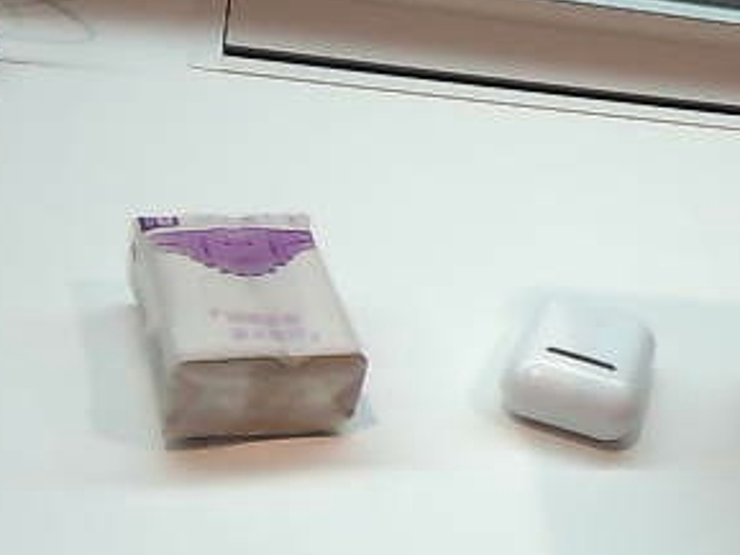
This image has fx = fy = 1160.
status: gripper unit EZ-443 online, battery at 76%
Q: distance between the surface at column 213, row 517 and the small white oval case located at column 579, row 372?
11.0 cm
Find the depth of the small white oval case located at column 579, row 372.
33.6 cm
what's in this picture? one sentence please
a white and purple pack and a small rounded white case with a dark slot sit on a white surface.
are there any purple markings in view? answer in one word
yes
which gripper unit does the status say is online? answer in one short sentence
the gripper unit online is EZ-443.
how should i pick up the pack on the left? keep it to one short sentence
grip it gently by its two long sides so the soft-looking wrapper doesn't get crushed.
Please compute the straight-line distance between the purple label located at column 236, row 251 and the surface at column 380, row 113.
17.7 cm
